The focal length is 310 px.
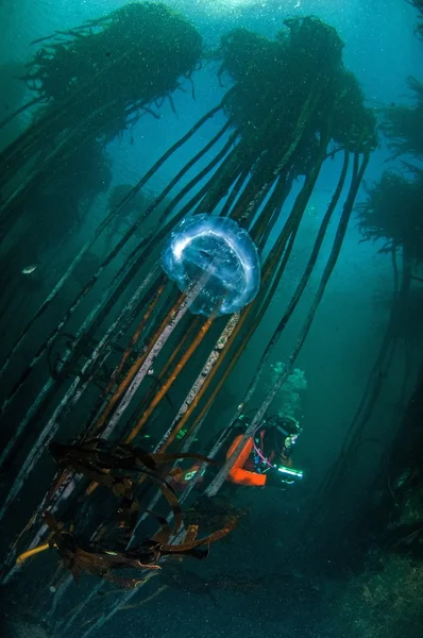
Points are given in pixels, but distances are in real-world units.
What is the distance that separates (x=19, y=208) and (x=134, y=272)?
3.14m

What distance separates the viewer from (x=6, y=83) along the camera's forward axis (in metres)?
17.0

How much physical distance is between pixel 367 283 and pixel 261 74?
34375mm

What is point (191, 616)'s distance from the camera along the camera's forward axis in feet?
15.3

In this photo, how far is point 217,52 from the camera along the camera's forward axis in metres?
6.12

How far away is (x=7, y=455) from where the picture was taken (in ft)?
9.91

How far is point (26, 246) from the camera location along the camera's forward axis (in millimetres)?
11641

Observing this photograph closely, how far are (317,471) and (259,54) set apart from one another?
59.2 feet

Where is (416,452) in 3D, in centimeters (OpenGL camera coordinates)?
(395, -258, -593)

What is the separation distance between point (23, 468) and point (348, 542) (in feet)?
22.1

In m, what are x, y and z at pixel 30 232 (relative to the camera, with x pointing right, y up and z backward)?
(-6.77, 3.24, -11.46)

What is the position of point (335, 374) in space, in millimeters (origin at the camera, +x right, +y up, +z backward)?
(9737, -4388, -24125)

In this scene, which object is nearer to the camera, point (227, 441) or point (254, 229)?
point (254, 229)

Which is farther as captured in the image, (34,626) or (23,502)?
(23,502)

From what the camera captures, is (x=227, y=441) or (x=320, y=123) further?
(x=227, y=441)

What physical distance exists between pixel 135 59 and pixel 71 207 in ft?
25.5

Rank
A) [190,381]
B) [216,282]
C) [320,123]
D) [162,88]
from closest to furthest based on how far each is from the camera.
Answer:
1. [216,282]
2. [320,123]
3. [162,88]
4. [190,381]

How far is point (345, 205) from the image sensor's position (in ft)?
12.0

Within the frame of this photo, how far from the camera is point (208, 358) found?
247cm

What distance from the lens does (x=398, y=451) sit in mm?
6594

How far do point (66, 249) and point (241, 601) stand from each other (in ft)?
84.0

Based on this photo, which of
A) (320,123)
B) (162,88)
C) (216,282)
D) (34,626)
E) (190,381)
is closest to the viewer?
(216,282)

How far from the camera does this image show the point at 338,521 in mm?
8211
